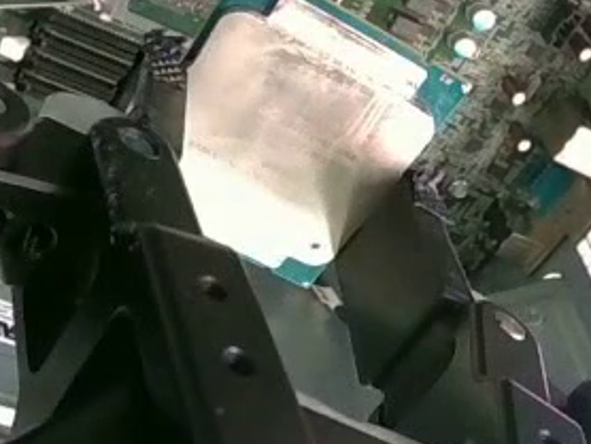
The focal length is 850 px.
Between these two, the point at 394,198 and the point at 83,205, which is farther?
the point at 394,198

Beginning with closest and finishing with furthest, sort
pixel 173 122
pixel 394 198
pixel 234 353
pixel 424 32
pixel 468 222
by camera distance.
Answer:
pixel 234 353, pixel 173 122, pixel 394 198, pixel 424 32, pixel 468 222

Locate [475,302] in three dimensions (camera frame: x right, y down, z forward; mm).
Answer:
(26, 12, 125)

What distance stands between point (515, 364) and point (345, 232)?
4.8 cm

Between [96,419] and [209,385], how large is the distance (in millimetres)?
11

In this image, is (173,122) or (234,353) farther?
(173,122)

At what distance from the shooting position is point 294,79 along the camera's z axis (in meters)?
0.139

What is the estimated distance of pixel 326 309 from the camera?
337mm

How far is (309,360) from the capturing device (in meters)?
0.308

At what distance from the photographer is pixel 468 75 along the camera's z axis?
1.076 feet

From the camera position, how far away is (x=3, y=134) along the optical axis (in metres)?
0.096

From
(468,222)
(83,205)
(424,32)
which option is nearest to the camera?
(83,205)

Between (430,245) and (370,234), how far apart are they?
0.017m

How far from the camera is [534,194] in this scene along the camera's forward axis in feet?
1.169

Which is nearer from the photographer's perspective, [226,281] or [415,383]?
[226,281]

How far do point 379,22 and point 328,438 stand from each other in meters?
0.247

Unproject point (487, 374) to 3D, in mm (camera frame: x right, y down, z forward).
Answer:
(24, 19, 109)

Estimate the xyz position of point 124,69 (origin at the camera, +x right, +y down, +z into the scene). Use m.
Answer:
(-0.066, -0.059, 0.318)

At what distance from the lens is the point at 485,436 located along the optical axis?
0.097m

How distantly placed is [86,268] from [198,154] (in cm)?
4.9

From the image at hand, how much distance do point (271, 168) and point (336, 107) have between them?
16 mm

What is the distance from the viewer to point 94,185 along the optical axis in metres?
0.101

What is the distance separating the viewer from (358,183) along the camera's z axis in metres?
0.150
